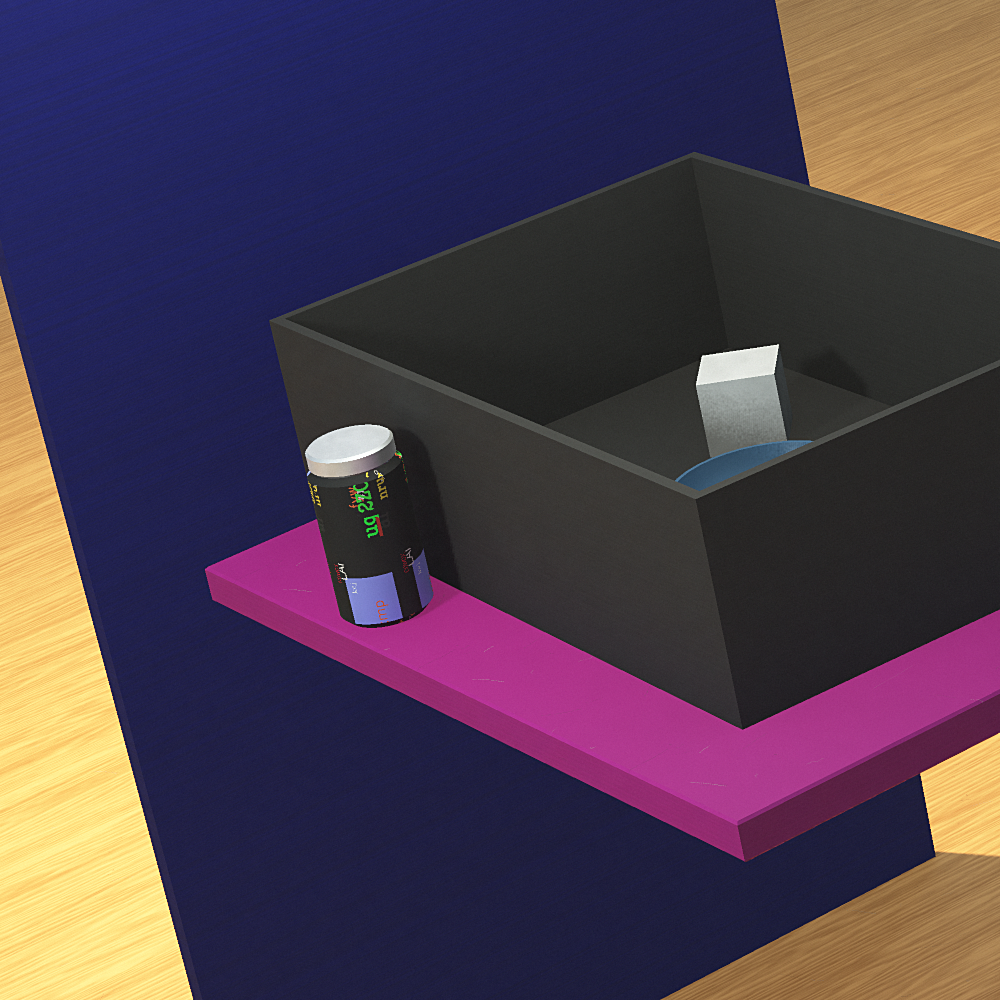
- In this image, is the jar seen at (x=368, y=526) over 1.3 m away from the camera? Yes or no?
- Yes
- In this image, is the cube seen at (x=744, y=399) over 5 m away from the camera? Yes or no?
- No
- In this image, is the spot at pixel (x=778, y=441) over 2.2 m away from the camera? Yes or no?
- Yes
- In this image, is the spot at pixel (x=814, y=638) over 1 m away from the camera? Yes or no?
- Yes
- In this image, is the spot at pixel (x=689, y=365) over 2 m away from the camera? Yes or no?
- Yes
